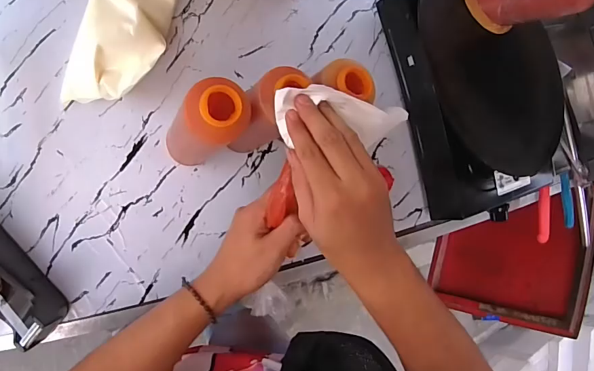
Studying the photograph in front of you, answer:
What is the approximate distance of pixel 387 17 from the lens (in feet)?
1.962

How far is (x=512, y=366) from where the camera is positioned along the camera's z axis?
1.861m

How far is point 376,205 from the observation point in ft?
1.075

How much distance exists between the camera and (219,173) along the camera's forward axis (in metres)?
0.518

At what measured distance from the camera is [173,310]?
38.6 centimetres

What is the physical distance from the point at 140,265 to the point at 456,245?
1232mm

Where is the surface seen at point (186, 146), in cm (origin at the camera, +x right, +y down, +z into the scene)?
(-13.0, -4.8, 48.1)

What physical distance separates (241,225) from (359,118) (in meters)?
0.161

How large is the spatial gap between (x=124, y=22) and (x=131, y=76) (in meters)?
0.066

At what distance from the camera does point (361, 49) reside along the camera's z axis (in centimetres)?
61.5

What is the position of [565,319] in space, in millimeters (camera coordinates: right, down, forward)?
(730, 338, 906)

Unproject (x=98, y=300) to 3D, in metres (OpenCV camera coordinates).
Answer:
(-0.237, 0.137, 0.446)

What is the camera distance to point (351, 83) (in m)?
0.387

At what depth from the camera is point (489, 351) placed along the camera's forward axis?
2116 mm

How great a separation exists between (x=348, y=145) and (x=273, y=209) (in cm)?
11.3

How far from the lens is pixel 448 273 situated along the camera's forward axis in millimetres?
1429
